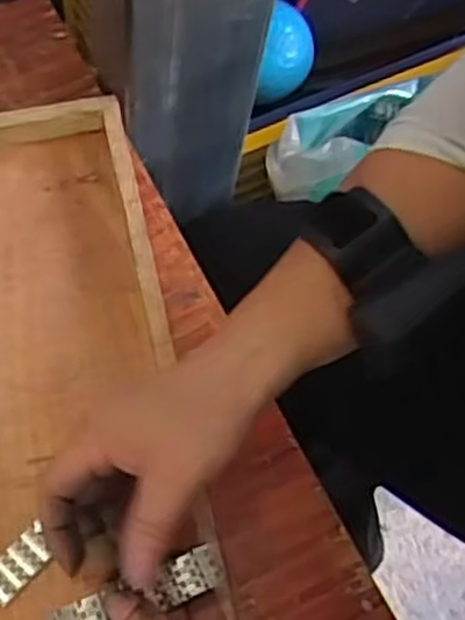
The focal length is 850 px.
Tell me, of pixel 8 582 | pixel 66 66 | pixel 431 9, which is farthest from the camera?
pixel 431 9

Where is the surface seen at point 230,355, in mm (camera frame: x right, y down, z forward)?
(-1, 21, 384)

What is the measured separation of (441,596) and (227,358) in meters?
0.700

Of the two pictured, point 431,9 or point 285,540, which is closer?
point 285,540

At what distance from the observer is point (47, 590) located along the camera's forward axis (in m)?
0.426

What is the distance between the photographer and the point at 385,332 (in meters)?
0.360

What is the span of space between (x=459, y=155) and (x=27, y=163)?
26.7 cm

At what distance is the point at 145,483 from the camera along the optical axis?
14.56 inches

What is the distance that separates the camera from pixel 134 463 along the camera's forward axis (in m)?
0.373

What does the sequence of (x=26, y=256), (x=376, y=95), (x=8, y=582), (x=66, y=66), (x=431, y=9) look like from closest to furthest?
(x=8, y=582) < (x=26, y=256) < (x=66, y=66) < (x=376, y=95) < (x=431, y=9)

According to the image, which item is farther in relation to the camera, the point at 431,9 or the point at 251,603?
the point at 431,9

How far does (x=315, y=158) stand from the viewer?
2.382ft

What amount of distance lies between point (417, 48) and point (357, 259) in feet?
1.899

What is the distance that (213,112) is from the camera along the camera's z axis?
59.4 centimetres

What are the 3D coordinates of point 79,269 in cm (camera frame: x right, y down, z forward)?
(-9.2, -2.4, 50.3)

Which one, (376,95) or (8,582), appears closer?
(8,582)

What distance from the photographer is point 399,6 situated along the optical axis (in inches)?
36.65

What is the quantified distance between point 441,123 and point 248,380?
0.484 feet

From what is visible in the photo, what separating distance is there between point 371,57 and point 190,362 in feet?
2.023

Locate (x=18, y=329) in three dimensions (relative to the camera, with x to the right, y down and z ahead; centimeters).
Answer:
(-12.5, 1.1, 48.8)

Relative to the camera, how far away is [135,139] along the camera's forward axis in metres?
0.575

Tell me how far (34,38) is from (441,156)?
1.027ft

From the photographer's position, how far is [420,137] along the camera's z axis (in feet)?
1.325
